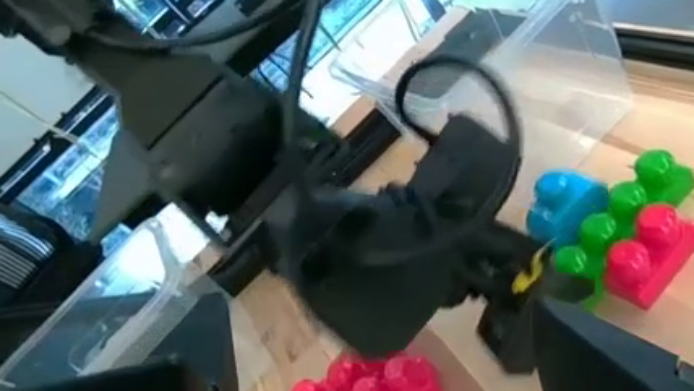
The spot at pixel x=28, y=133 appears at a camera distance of 2.871 metres.
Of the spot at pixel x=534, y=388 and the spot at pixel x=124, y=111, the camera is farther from the spot at pixel x=534, y=388.
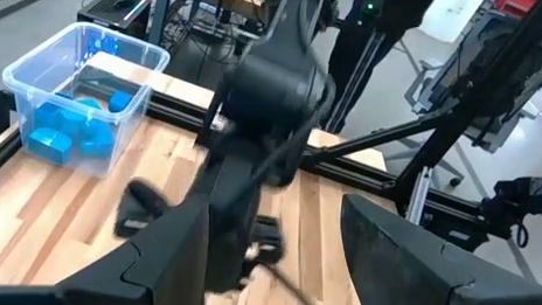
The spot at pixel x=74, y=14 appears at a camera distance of 2.740 metres.
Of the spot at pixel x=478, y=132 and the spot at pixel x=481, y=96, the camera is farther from the spot at pixel x=478, y=132.
